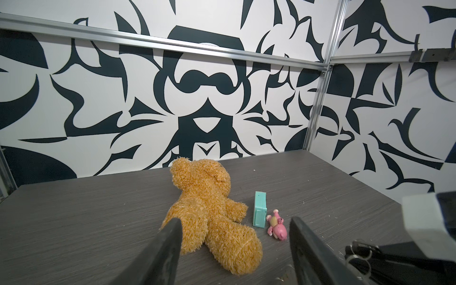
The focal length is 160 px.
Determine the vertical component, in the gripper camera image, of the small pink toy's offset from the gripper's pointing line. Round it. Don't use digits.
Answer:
Down twenty-six centimetres
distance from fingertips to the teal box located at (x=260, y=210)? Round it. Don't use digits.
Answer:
Thirty-two centimetres
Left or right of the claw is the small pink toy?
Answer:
Right
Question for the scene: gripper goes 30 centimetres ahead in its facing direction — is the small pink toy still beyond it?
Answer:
No
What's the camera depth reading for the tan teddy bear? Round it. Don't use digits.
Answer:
Thirty-five centimetres
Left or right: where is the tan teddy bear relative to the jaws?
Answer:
Left
